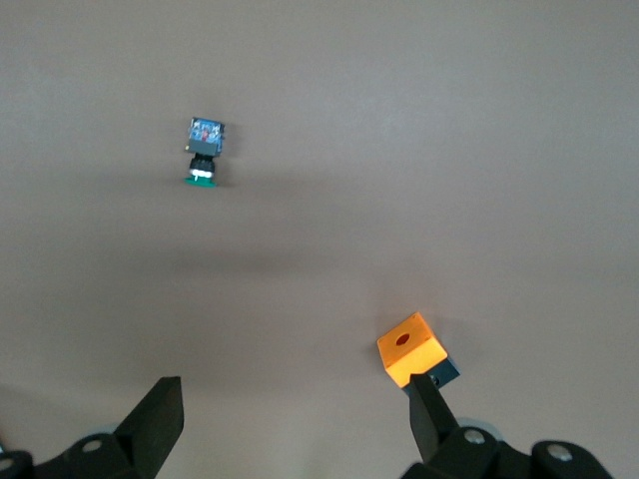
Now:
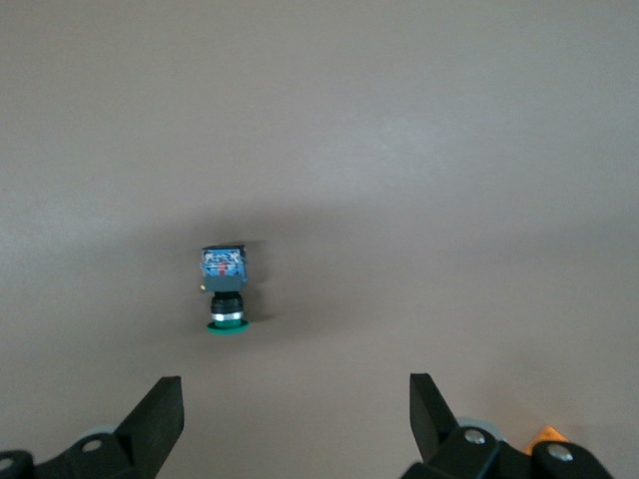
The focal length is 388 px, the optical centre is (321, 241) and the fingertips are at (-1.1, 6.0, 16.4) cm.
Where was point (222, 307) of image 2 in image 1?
[198, 165]
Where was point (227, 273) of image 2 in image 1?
[207, 140]
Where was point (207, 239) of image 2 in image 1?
[197, 112]
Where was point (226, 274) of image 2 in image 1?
[206, 141]
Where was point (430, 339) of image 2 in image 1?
[347, 228]
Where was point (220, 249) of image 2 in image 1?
[206, 121]
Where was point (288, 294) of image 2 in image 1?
[249, 171]
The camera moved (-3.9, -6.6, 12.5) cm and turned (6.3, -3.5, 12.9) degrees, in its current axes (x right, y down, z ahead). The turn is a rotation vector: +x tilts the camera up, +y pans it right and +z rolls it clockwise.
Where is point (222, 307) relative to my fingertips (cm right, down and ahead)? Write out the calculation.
Same point in image 1: (198, 165)
Lens distortion: small
Corrected for the turn = (198, 165) rotated by (-6.3, 3.5, -12.9) degrees = (216, 235)
Shift in y = 235 - 307 = -72 px
Pixels from centre = 235 - 241 = -6 px
Depth = (focal length × move down - pixels from centre × move ahead) / shift = (388 × (-6.6) - (-6) × 12.5) / (-72) = (-2560.8 - (-75)) / (-72) = -2485.8 / (-72) = 34.5 cm
Right of the camera ≈ -8.9 cm
Down from the camera ≈ 6.0 cm
Offset = (right, down, depth) - fingertips = (-8.9, 6.0, 34.5) - (-1.1, 6.0, 16.4) = (-7.8, 0.0, 18.1) cm
Between the fingers? no
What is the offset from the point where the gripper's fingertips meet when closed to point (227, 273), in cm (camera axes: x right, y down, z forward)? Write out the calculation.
Same point in image 1: (207, 140)
Lens distortion: small
Corrected for the turn = (207, 140) rotated by (-6.3, 3.5, -12.9) degrees = (220, 210)
Shift in y = 210 - 273 = -63 px
Pixels from centre = 210 - 241 = -31 px
Depth = (focal length × move down - pixels from centre × move ahead) / shift = (388 × (-6.6) - (-31) × 12.5) / (-63) = (-2560.8 - (-387.5)) / (-63) = -2173.3 / (-63) = 34.5 cm
Right of the camera = (x - centre x) × depth / focal length = (227 - 321) × 34.5 / 388 = -8.4 cm
Down from the camera = (y - centre y) × depth / focal length = (273 - 241) × 34.5 / 388 = 2.8 cm
Offset = (right, down, depth) - fingertips = (-8.4, 2.8, 34.5) - (-1.1, 6.0, 16.4) = (-7.3, -3.2, 18.1) cm
Between the fingers? no
